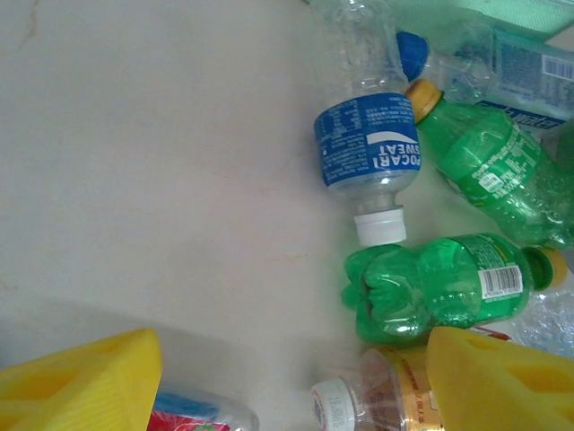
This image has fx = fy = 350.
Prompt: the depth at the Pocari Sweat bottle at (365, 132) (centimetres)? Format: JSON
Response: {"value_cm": 20.3}

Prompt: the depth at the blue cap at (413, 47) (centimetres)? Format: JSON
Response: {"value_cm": 23.7}

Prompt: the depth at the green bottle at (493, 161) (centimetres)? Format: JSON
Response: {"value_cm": 22.6}

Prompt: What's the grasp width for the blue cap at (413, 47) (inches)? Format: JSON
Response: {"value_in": 0.7}

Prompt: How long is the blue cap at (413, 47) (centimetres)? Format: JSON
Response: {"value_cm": 2.9}

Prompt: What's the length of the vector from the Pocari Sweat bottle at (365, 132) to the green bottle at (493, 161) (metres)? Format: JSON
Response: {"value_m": 0.092}

